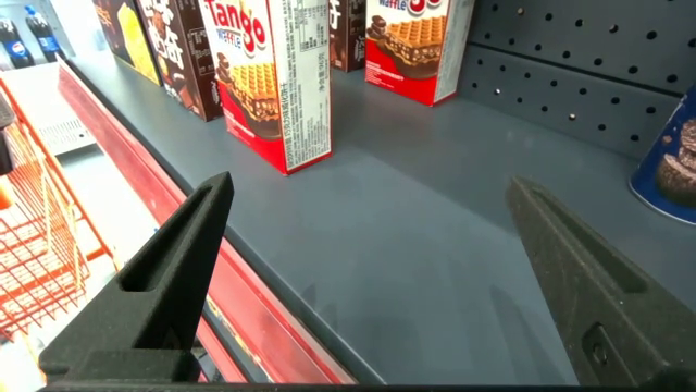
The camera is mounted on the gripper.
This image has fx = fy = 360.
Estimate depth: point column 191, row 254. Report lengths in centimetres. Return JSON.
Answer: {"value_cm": 8.8}
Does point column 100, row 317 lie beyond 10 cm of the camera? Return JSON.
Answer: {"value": false}
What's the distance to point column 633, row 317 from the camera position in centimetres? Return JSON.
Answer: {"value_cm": 6.9}
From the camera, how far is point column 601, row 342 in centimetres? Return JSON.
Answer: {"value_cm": 7.6}
